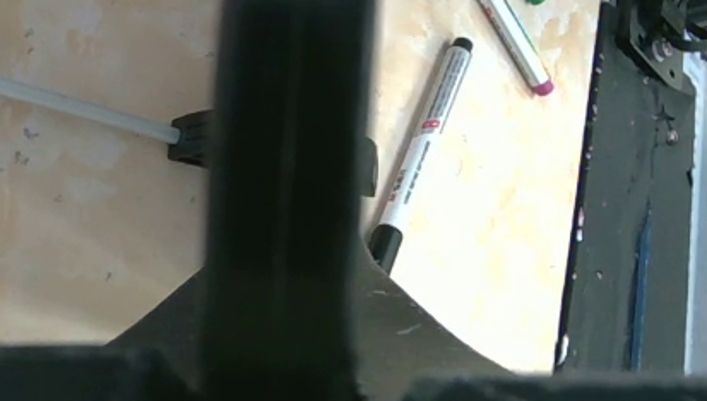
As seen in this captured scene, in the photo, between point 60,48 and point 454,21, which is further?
point 454,21

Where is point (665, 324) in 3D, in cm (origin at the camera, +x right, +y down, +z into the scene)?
(17.6, 6.9, 44.3)

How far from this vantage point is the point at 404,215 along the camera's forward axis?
0.286m

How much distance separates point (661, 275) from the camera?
17.58 inches

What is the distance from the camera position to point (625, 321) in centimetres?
41.2

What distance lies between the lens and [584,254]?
392 mm

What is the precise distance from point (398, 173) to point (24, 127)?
0.149 metres

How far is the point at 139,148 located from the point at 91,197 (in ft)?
0.071

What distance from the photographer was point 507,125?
35.6 cm

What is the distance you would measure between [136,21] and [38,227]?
2.72 inches

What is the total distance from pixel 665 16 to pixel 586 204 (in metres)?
0.152

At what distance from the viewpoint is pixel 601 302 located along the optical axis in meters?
0.397

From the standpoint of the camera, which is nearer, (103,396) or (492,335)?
(103,396)

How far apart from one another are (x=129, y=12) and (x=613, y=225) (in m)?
0.297

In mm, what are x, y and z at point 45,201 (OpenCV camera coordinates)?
(-83, 0, 195)

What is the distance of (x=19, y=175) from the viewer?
190 millimetres

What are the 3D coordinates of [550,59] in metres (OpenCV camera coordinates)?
(0.103, -0.075, 0.393)

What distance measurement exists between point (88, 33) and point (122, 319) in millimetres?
83

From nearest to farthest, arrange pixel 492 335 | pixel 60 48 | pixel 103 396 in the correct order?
pixel 103 396 < pixel 60 48 < pixel 492 335

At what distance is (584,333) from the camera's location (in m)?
0.383

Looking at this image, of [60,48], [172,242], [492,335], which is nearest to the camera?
[60,48]

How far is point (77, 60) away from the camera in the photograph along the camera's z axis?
8.03 inches

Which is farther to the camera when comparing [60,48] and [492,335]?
[492,335]
